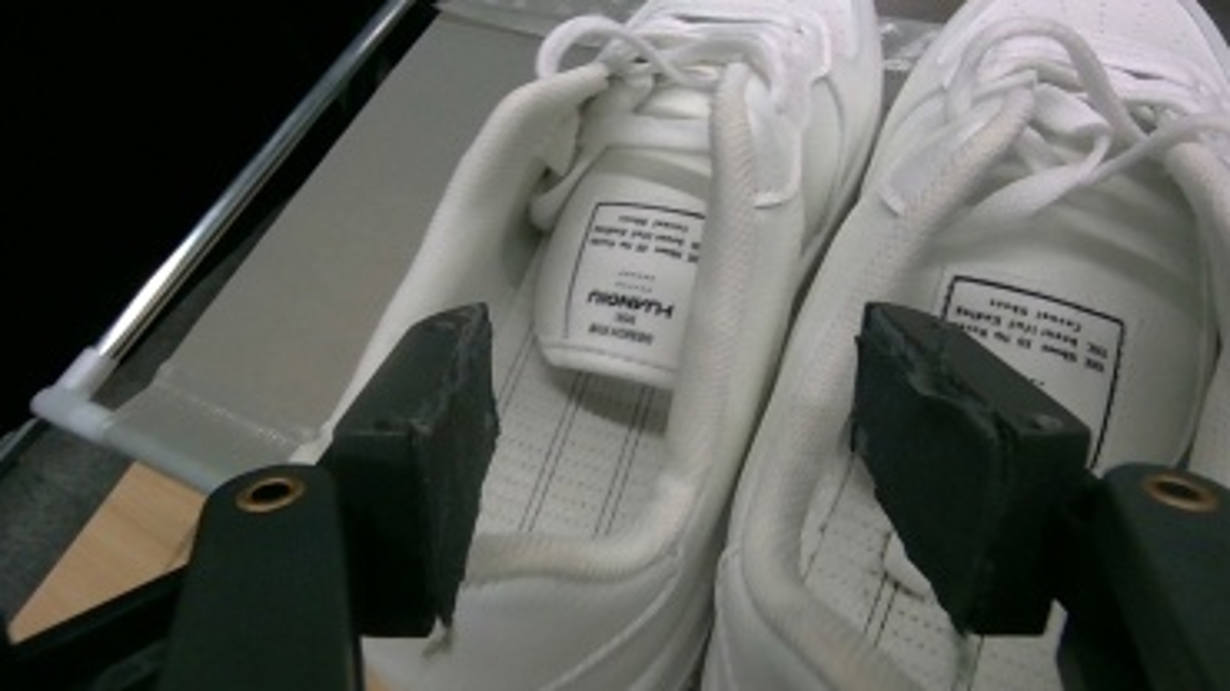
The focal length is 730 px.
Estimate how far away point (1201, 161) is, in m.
0.132
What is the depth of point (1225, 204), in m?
0.130
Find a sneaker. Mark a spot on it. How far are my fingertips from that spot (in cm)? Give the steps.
Where the fingertips would meet: at (673, 360), depth ≈ 11.2 cm
Sneaker: at (656, 184), depth ≈ 18.8 cm
Ahead = object depth − fingertip depth = 18.8 − 11.2 = 7.6 cm
Right of the fingertips ≈ 0.2 cm
Down from the fingertips ≈ -4.1 cm
Total distance = √(ahead² + right² + down²) = √(7.6² + 0.2² + (-4.1)²) = 8.6 cm
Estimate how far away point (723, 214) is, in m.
0.136
